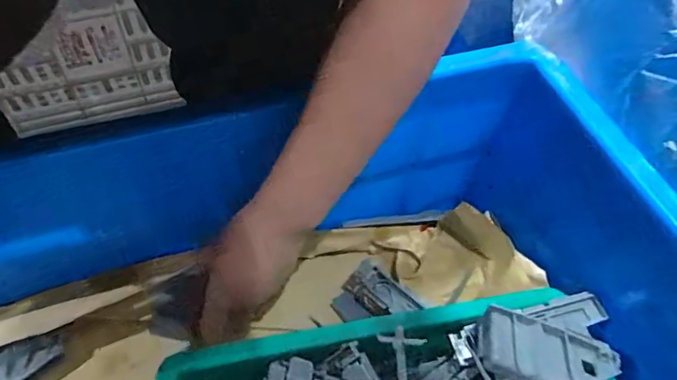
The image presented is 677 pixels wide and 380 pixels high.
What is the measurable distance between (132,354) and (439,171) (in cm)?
38.3

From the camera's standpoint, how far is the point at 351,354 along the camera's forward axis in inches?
13.71

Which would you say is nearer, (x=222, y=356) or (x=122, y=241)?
(x=222, y=356)

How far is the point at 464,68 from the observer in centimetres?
51.0

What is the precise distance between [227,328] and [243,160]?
0.147 meters

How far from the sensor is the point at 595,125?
378 millimetres

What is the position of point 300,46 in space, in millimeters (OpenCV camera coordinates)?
(-26, -93, 313)

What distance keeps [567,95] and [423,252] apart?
21.1 cm

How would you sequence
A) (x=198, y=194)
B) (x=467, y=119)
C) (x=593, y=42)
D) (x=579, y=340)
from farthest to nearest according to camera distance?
(x=467, y=119) > (x=198, y=194) > (x=593, y=42) > (x=579, y=340)

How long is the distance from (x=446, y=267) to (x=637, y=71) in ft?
0.791

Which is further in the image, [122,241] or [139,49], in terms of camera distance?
[139,49]

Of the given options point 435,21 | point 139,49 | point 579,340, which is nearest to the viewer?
point 435,21

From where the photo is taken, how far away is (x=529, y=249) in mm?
489

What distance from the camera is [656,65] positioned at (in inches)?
14.26

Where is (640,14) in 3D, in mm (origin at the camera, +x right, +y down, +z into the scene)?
(221, -130, 371)

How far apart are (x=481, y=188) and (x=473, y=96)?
0.099 m

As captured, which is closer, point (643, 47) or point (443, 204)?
point (643, 47)

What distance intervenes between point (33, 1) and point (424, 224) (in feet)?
1.432

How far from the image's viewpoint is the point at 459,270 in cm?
49.9

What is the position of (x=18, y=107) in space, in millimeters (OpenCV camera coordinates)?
(-408, -105, 587)

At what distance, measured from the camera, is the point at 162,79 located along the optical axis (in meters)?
0.633

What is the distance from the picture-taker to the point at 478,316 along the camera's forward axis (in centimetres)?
39.1

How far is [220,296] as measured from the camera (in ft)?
1.352
